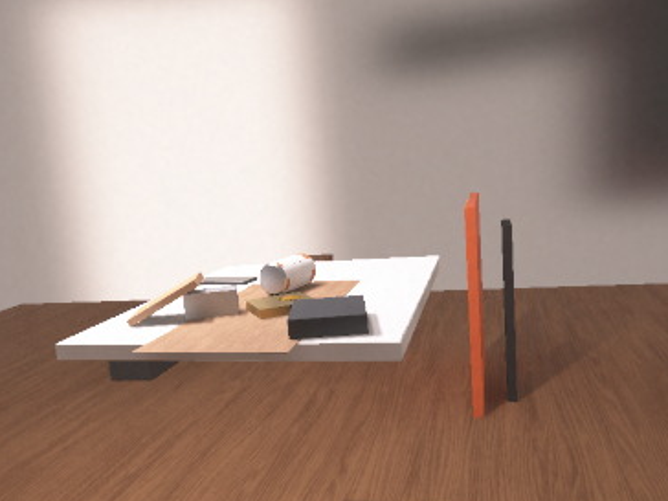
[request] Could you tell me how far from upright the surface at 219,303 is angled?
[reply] 0 degrees
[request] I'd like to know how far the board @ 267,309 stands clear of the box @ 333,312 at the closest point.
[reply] 0.026 m
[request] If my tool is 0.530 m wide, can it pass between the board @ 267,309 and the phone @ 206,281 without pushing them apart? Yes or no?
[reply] no
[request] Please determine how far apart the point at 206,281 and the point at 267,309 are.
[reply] 0.424 m
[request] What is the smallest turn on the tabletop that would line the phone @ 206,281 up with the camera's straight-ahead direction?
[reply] 68 degrees
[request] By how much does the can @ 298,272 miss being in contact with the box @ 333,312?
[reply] 0.185 m
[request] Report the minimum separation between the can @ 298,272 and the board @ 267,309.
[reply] 0.058 m
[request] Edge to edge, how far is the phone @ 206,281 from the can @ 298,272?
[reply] 0.111 m
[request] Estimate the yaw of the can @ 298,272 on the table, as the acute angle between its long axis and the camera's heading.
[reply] 29 degrees
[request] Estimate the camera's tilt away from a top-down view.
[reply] 82 degrees
